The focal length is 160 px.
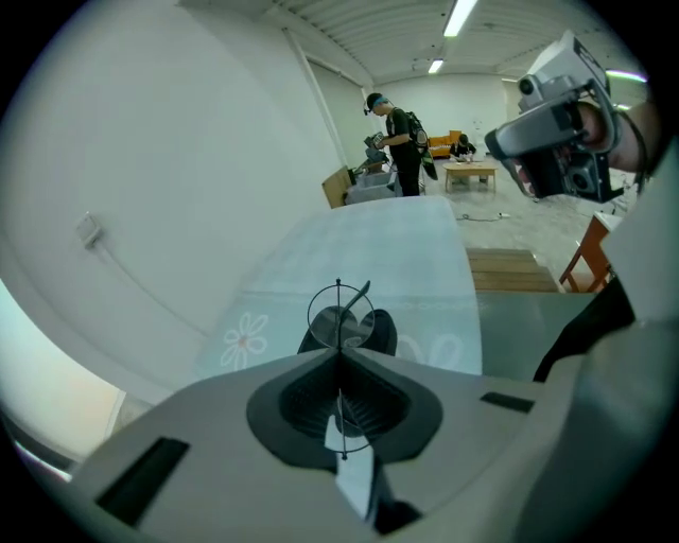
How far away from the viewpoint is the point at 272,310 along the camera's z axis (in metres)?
0.352

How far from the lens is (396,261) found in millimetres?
327

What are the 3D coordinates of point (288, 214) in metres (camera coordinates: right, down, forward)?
(-0.319, -0.347, 0.935)

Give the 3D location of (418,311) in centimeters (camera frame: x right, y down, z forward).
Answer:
(12.6, 6.5, 23.6)

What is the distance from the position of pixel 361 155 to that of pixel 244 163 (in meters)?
2.500

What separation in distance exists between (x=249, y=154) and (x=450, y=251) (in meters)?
0.972

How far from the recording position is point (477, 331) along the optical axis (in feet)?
0.582

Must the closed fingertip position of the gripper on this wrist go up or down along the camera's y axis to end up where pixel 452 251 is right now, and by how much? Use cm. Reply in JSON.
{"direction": "up", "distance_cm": 9.2}

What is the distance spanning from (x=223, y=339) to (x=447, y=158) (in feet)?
18.156

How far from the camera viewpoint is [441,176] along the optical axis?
2.910 meters

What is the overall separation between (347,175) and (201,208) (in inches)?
56.01

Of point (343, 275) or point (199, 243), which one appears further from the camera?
point (199, 243)

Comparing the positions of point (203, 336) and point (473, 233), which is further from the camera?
point (473, 233)

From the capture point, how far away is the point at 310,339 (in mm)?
216

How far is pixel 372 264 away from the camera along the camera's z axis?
344 mm

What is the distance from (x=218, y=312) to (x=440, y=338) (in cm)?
77.5

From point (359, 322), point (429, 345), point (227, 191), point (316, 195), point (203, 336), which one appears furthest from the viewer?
point (316, 195)

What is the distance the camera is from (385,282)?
0.298 metres

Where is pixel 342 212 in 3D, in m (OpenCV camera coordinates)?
(0.009, -0.221, 0.585)

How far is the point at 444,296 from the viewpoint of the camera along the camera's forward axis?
235 mm

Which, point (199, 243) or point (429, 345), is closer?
point (429, 345)

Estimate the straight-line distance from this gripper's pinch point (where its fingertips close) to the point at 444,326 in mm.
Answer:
176

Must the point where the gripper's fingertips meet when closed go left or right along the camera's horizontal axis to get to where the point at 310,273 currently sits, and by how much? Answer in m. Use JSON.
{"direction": "left", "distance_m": 0.082}

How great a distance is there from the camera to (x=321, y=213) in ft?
2.132

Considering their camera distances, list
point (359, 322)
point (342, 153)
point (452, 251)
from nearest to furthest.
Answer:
1. point (359, 322)
2. point (452, 251)
3. point (342, 153)

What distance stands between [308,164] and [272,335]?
1217mm

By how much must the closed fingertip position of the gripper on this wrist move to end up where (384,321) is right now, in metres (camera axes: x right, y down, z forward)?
(0.052, 0.015, 0.095)
